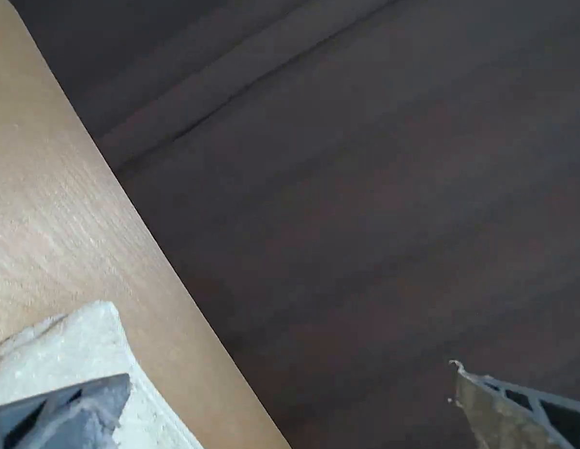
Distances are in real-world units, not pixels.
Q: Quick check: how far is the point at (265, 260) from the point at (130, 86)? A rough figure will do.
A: My estimate is 43 cm.
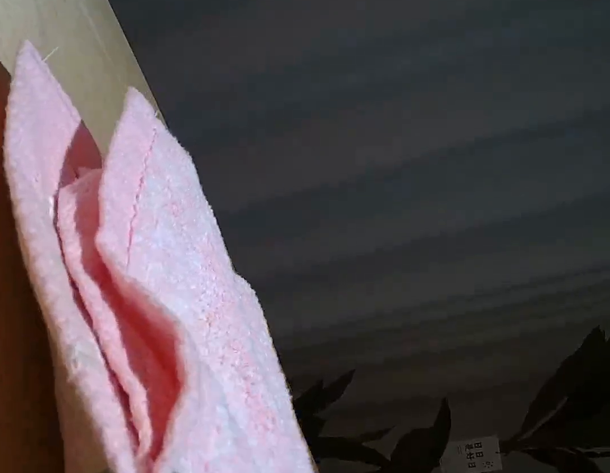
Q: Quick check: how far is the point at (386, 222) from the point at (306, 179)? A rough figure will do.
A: My estimate is 19 cm.
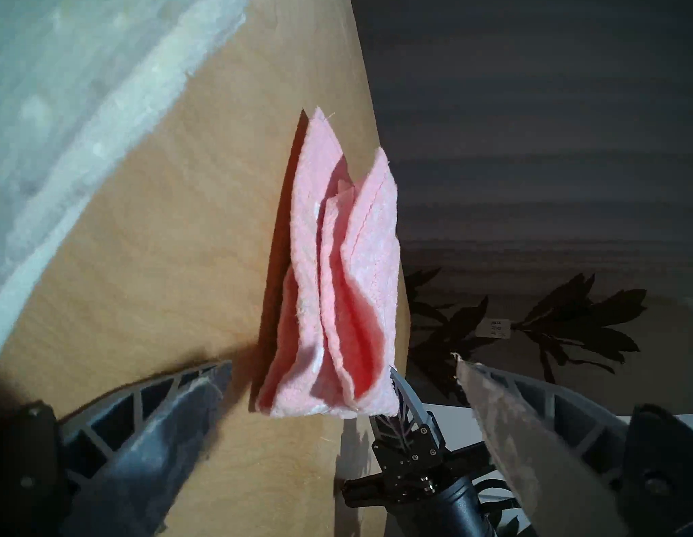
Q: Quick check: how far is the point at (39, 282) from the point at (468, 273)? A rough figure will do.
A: My estimate is 146 cm.
